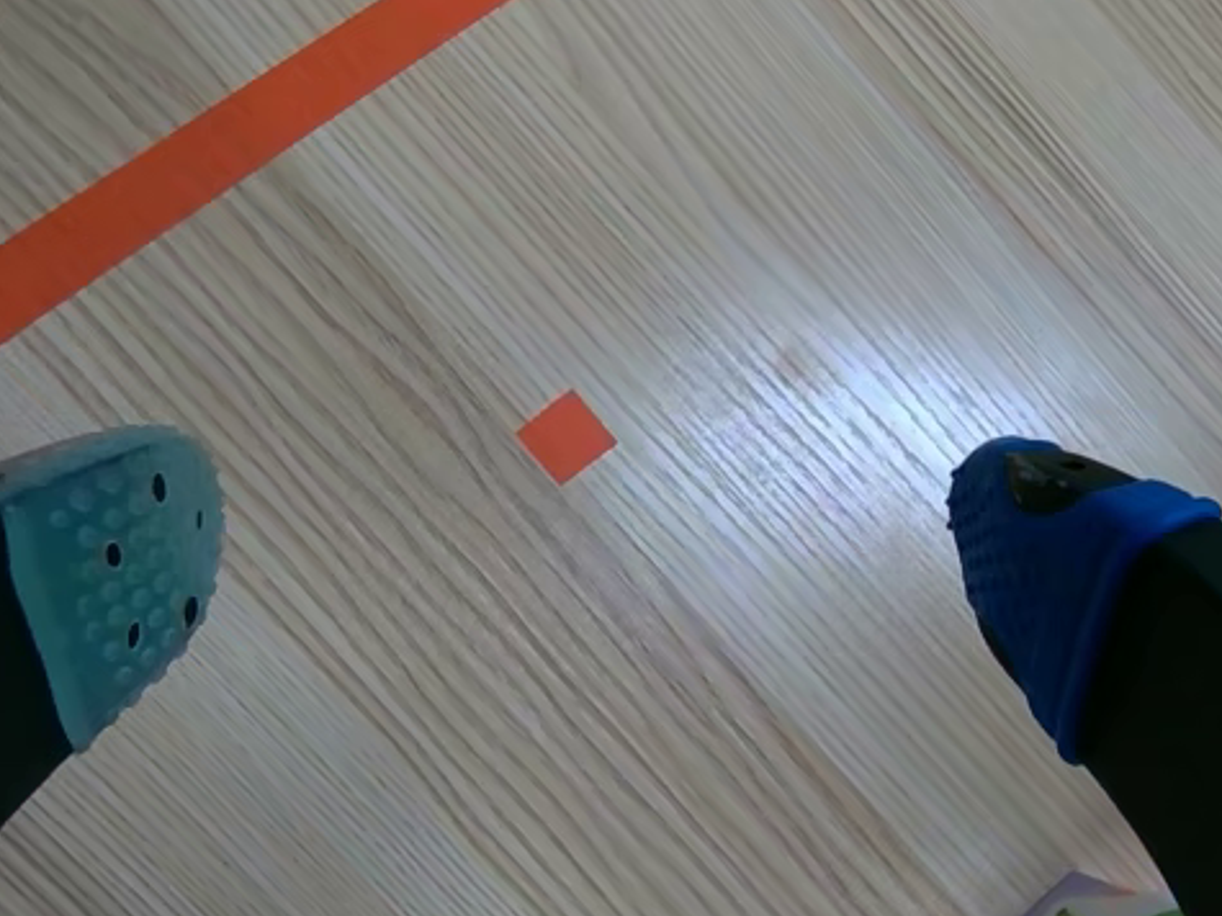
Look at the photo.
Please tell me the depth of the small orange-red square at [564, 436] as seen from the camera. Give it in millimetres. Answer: Around 272 mm.
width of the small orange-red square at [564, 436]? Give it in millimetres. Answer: Around 20 mm.
